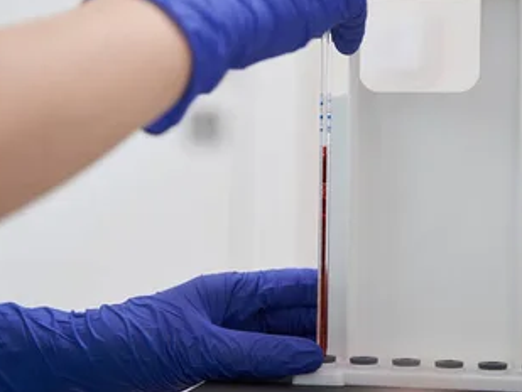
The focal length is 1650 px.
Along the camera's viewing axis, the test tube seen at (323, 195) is 0.925 metres out.
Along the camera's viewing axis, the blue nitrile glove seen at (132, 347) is 0.876 metres out.
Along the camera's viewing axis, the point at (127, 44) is 0.588 metres out.
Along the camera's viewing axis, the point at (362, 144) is 0.928 metres out.
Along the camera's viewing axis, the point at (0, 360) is 0.858 metres out.
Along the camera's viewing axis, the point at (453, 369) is 0.902 metres out.
